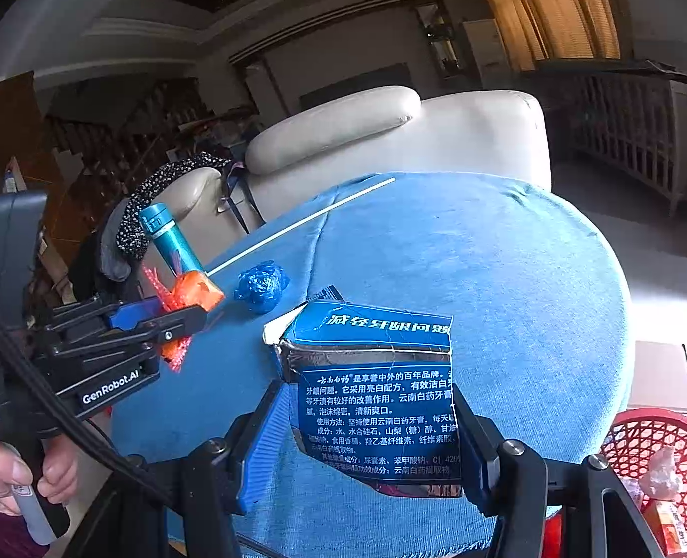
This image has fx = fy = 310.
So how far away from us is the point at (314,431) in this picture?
4.0 in

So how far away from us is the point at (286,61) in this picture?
151.0 in

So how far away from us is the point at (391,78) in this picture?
151.5 in

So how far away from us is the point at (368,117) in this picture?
28.5 in

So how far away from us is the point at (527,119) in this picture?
25.5 in

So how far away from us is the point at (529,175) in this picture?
28.8 in

